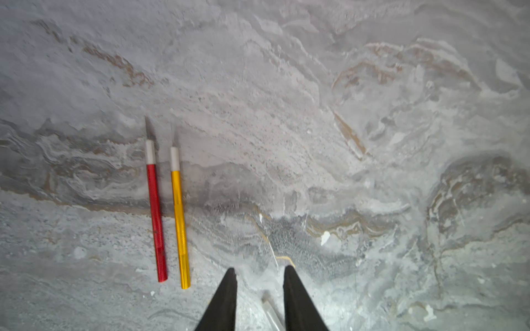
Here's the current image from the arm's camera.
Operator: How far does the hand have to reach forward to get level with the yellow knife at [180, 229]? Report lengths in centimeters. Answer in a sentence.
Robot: Along the tool axis, the yellow knife at [180, 229] sits beyond the tool tip by 5.9 cm.
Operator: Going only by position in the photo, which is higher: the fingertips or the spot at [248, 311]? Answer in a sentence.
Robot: The fingertips are higher in the photo.
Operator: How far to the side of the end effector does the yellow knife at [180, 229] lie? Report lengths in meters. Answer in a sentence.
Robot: The sideways correction needed to align the end effector with the yellow knife at [180, 229] is 0.069 m left.
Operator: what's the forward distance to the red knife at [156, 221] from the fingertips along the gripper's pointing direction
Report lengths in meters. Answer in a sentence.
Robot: To be level with the red knife at [156, 221], the gripper must still advance 0.060 m.
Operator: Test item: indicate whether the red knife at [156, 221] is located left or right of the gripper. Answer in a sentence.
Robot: Aligning the TCP with the red knife at [156, 221] requires a shift to the left.
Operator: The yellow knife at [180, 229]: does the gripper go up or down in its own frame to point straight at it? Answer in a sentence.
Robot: In the gripper frame, pointing straight at the yellow knife at [180, 229] requires the gripper to move down.
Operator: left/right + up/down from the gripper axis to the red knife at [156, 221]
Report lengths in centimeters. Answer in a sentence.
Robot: The alignment correction needed for the red knife at [156, 221] in the gripper frame is 8.8 cm left and 2.0 cm down.
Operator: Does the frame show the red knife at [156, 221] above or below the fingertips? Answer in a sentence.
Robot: In the frame, the red knife at [156, 221] is above the fingertips.
